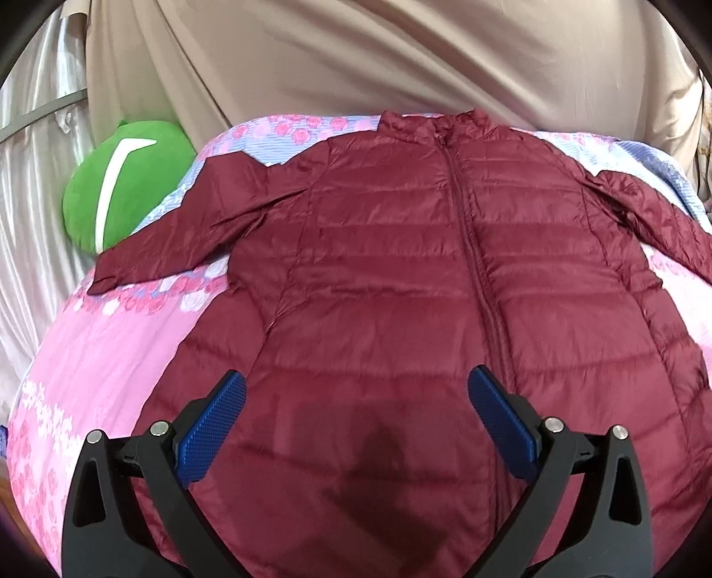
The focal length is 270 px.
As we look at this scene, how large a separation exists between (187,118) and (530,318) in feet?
2.217

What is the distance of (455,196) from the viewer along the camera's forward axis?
301 millimetres

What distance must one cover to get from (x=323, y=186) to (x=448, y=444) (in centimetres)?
34.2

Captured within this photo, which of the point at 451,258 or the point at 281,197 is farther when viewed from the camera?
the point at 281,197

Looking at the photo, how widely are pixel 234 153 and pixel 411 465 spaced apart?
0.446 meters

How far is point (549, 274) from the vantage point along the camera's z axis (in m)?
0.203

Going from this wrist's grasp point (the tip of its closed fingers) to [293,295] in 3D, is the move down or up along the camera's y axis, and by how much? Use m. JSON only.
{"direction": "up", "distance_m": 0.036}

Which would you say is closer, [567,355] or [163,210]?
[567,355]

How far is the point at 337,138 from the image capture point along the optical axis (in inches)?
16.37

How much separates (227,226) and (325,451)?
0.971 feet

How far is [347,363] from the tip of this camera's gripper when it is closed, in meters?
0.049

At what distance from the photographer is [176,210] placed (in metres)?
0.393

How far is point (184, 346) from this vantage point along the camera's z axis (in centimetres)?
19.2

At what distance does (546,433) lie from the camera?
60 mm

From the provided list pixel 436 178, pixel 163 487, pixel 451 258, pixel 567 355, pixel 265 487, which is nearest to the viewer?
pixel 163 487

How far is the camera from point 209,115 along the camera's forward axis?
0.412 meters

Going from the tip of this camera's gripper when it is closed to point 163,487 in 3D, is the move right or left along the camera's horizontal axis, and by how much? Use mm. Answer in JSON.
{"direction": "left", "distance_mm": 46}

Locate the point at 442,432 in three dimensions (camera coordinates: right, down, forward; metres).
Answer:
(0.049, 0.077, 0.136)

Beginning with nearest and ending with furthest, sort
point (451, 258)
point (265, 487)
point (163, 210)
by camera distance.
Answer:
point (265, 487), point (451, 258), point (163, 210)

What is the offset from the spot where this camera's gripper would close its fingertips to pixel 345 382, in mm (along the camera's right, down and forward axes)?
(-6, 20, 38)

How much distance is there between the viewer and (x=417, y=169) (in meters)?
0.339

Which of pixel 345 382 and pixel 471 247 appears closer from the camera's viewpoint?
pixel 345 382

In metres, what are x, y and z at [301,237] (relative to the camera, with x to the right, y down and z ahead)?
(-0.059, -0.065, 0.292)

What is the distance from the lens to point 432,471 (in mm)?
120

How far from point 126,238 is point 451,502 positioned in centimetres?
62.6

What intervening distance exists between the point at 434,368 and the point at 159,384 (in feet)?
0.696

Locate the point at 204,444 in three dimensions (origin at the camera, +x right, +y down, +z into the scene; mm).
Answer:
(-50, 49, 71)
